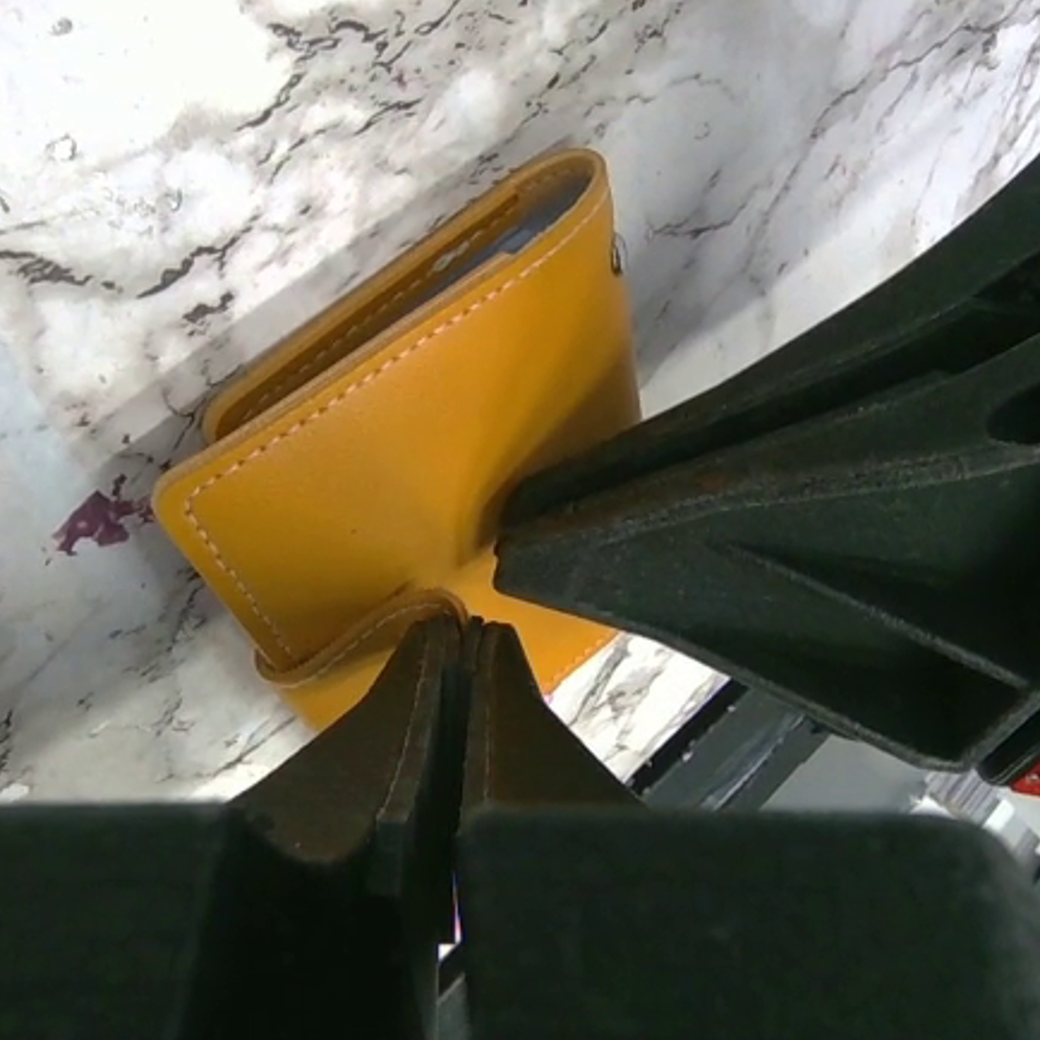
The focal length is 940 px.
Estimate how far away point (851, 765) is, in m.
0.565
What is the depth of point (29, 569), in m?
0.119
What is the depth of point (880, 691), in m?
0.150
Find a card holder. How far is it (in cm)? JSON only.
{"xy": [382, 454], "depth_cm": 13.0}
